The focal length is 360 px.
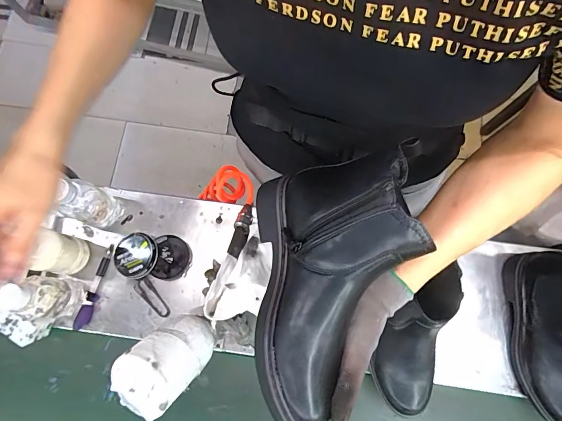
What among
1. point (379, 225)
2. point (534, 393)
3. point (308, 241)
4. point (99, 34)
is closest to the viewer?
point (379, 225)

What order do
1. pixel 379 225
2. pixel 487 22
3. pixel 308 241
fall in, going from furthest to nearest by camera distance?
pixel 308 241 → pixel 379 225 → pixel 487 22

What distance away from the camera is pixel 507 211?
0.33m

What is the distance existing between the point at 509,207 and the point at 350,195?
14.4cm

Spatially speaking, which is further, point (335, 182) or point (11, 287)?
point (11, 287)

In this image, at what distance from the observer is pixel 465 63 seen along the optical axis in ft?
0.71

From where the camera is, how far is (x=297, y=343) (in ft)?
1.01

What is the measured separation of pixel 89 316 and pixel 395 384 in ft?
1.51

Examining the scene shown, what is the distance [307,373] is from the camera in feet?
1.00

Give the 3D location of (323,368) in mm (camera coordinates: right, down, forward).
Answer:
(37, 135, 311)

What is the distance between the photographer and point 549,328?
1.621 ft

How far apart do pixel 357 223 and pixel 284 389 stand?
0.15 metres

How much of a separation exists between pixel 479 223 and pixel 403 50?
0.19 m

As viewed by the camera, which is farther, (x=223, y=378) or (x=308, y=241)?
(x=223, y=378)

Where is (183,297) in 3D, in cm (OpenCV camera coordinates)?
(-15.2, 13.7, 57.6)

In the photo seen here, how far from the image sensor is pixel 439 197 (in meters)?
0.36

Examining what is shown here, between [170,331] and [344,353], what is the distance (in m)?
0.25

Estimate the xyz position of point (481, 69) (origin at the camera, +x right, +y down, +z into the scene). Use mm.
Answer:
(120, -84, 215)

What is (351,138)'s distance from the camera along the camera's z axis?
371mm

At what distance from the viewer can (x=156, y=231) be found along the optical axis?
60.8 centimetres

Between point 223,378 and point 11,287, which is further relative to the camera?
point 223,378

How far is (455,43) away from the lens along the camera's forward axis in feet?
0.69

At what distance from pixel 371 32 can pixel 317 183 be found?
15.7 centimetres
